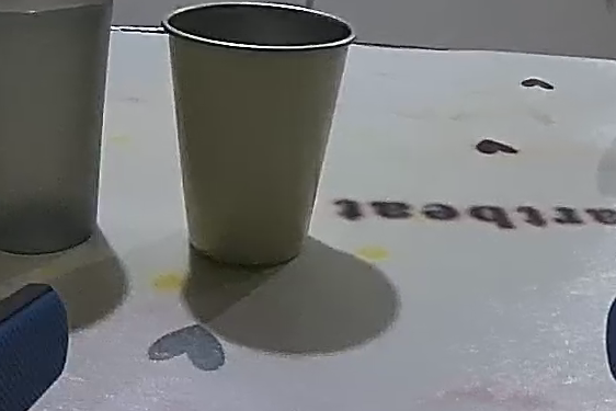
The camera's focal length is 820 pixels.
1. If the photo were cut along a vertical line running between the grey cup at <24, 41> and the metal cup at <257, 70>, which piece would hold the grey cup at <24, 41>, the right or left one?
left
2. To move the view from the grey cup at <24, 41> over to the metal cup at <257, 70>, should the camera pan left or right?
right
